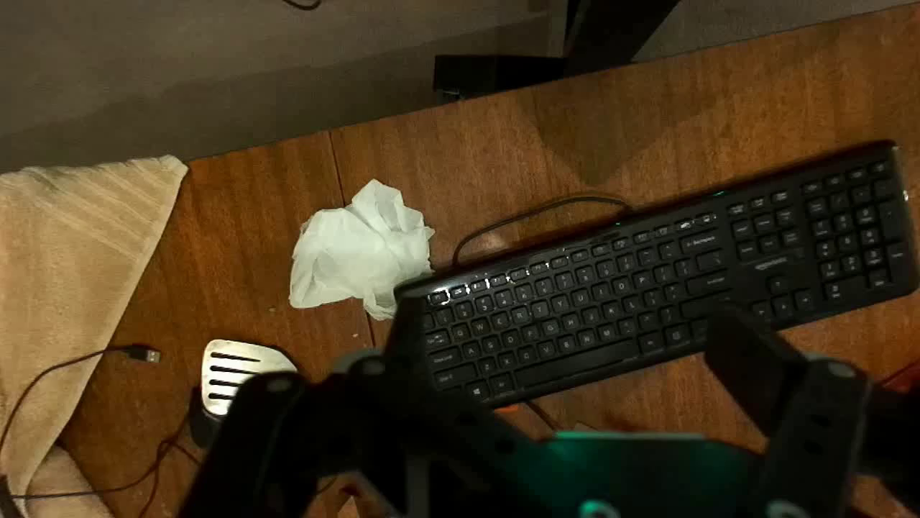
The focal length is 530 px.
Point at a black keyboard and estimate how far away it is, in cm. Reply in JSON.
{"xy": [579, 310], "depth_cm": 48.7}
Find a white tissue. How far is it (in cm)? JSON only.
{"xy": [362, 243], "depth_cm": 50.0}
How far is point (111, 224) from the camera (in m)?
0.532
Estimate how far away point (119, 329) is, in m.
0.550
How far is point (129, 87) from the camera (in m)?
1.283
